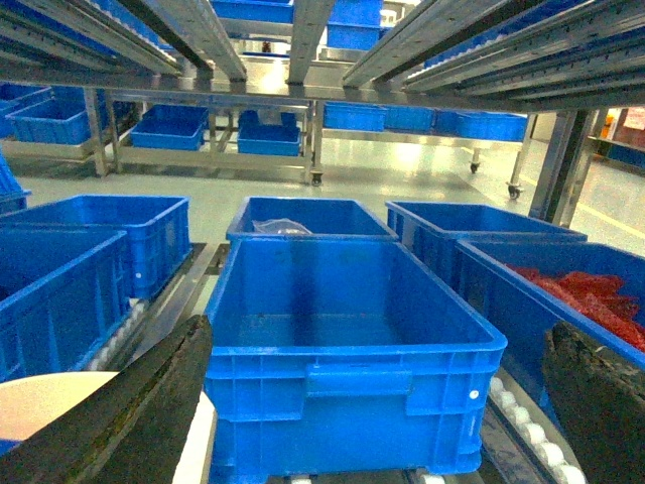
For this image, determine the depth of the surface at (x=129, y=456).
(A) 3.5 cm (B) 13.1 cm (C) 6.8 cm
(C) 6.8 cm

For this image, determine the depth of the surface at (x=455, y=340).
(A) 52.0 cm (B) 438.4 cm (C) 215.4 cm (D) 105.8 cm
(A) 52.0 cm

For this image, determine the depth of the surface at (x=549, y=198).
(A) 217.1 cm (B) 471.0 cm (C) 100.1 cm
(C) 100.1 cm

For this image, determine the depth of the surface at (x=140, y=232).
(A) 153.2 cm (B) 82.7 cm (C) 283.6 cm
(B) 82.7 cm

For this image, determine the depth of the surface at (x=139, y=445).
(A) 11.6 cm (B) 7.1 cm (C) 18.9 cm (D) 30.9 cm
(B) 7.1 cm

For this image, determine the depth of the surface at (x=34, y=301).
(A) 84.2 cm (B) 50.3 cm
(B) 50.3 cm

